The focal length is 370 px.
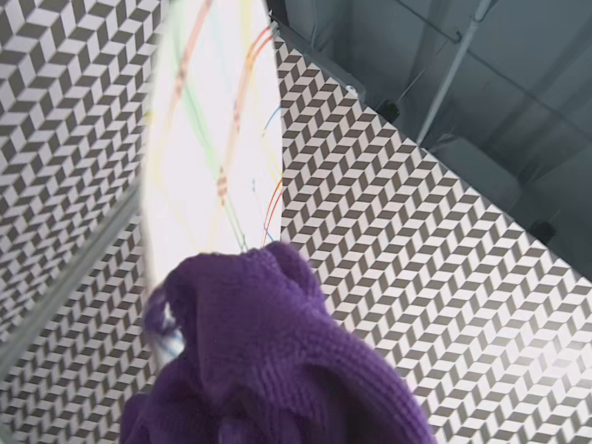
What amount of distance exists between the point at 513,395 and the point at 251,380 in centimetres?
73.1

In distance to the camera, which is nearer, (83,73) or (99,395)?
(83,73)

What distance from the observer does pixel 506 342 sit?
665 millimetres

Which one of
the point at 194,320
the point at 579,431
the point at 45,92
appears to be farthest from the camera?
the point at 579,431

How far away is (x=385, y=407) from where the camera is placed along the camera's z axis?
70 mm

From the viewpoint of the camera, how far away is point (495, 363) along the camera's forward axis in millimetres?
661

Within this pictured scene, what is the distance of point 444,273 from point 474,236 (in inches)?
3.20

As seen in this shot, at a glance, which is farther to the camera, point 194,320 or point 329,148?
point 329,148

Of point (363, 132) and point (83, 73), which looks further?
point (363, 132)

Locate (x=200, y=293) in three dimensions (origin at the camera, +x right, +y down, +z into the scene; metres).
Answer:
(-0.023, 0.016, 0.086)

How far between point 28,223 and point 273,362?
0.702 m

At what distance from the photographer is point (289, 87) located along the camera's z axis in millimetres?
763

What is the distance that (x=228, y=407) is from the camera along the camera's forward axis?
7.6 cm

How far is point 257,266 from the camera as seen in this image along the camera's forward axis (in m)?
0.087

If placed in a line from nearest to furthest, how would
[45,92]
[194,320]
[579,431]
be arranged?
[194,320] < [45,92] < [579,431]

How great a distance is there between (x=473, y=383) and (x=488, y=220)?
266mm

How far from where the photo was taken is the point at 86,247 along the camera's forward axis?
74.5cm

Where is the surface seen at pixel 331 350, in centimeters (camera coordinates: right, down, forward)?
(0.6, 2.3, 7.2)

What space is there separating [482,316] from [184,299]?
0.693 metres

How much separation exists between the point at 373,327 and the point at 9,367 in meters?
0.745

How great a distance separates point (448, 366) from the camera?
662 mm

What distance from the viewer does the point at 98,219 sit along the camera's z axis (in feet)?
2.438

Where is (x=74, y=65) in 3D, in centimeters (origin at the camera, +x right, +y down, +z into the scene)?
(-31.3, -20.6, 50.8)
